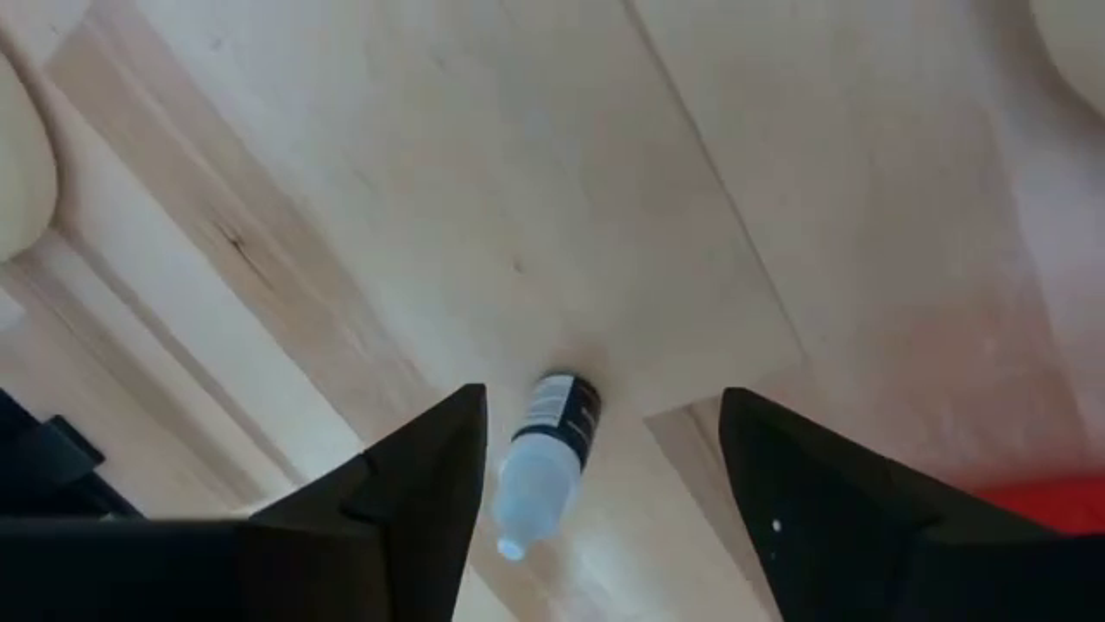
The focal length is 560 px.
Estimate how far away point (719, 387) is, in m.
0.131
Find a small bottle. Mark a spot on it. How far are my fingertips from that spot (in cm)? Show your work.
Where the fingertips would meet: pixel (608, 408), depth: about 10.9 cm
Small bottle: pixel (543, 444), depth: about 12.0 cm
Forward = object depth - fingertip depth = 12.0 - 10.9 = 1.1 cm
Right of the fingertips: about -1.3 cm
Down from the fingertips: about 1.0 cm
Total distance = sqrt(forward^2 + right^2 + down^2) = sqrt(1.1^2 + (-1.3)^2 + 1.0^2) = 2.0 cm
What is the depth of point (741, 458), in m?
0.096
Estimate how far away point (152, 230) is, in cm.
15.3
